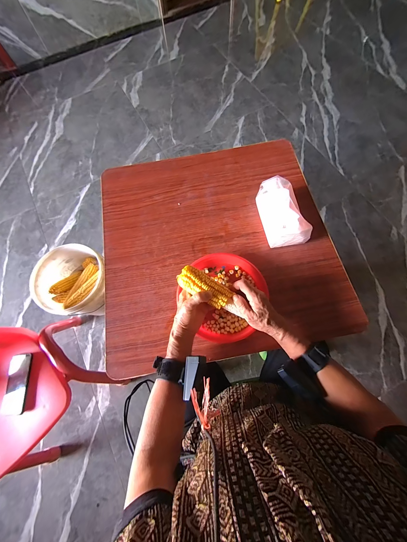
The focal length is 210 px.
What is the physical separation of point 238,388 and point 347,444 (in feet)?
0.729

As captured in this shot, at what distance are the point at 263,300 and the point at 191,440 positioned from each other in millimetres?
303

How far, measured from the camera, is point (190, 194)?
59.8 centimetres

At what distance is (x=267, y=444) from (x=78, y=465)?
86.4 centimetres

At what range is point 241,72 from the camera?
159.1cm

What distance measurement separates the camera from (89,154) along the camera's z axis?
128.2cm

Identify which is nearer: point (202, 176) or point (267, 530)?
point (267, 530)

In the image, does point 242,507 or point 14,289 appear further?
point 14,289

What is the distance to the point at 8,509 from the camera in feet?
2.222

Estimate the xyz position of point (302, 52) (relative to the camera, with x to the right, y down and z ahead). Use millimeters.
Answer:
(838, -1853, 1750)

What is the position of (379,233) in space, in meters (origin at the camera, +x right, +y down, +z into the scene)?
(0.971, -0.209, 1.138)

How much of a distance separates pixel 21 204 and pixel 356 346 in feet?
6.019

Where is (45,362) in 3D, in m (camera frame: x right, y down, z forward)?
(-0.465, 0.268, 0.606)

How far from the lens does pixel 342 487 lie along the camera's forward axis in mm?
197

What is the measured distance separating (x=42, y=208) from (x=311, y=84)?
2.095m

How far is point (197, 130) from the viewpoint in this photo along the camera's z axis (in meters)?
1.362

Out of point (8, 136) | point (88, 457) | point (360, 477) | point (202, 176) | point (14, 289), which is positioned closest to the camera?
point (360, 477)

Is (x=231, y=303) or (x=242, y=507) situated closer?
(x=242, y=507)

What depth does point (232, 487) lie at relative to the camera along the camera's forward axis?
0.682ft

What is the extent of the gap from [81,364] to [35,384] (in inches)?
10.77

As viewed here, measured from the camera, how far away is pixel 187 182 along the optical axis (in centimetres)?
61.3

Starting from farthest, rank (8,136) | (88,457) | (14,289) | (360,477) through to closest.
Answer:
(8,136)
(14,289)
(88,457)
(360,477)

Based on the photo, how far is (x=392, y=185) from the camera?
130.1 centimetres
